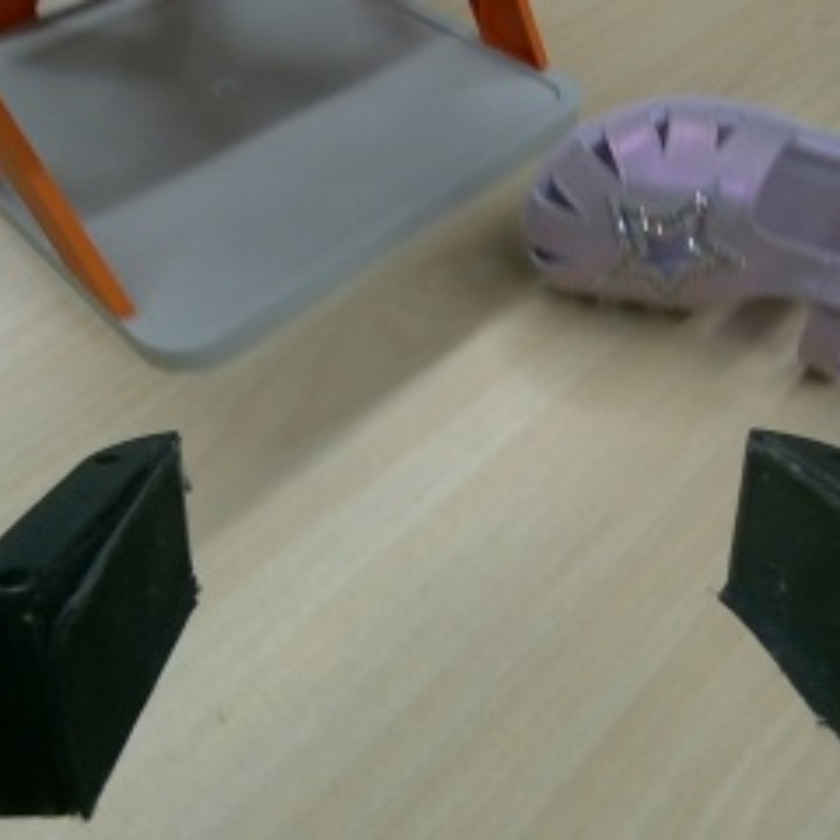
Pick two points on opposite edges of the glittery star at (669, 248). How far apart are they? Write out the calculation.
Actual size ≈ 2.9 cm
Opposite edges: (623, 254), (716, 242)
Apparent size = sqrt((716 - 623)^2 + (254 - 242)^2) = 94 px
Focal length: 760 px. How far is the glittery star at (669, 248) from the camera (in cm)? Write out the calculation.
Distance from the camera = focal length * actual size / apparent size = 760 * 2.9 / 94 = 23.4 cm
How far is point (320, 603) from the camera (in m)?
0.221
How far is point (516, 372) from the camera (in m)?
0.271
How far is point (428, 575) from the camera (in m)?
0.226
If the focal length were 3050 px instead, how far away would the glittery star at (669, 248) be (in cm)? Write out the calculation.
Distance from the camera = focal length * actual size / apparent size = 3050 * 2.9 / 94 = 94.1 cm
